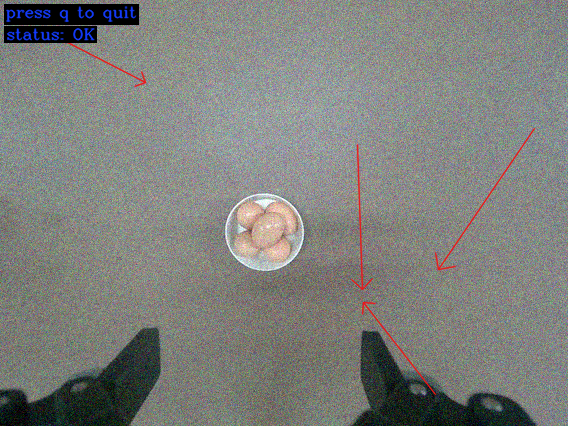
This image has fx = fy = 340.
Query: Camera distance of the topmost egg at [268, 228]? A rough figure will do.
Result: approx. 506 mm
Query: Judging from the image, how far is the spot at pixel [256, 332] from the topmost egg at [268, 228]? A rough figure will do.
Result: approx. 206 mm
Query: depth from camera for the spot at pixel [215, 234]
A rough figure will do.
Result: approx. 571 mm
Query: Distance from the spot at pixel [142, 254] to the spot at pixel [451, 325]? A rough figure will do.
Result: approx. 541 mm
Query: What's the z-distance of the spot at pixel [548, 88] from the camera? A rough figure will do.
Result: approx. 525 mm
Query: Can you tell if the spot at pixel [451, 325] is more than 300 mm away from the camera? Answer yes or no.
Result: yes
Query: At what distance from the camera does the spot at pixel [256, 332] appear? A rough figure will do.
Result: approx. 596 mm
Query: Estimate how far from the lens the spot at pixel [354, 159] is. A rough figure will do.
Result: approx. 548 mm
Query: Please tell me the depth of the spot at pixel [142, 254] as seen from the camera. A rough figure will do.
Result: approx. 578 mm
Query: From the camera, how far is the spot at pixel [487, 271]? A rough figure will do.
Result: approx. 571 mm
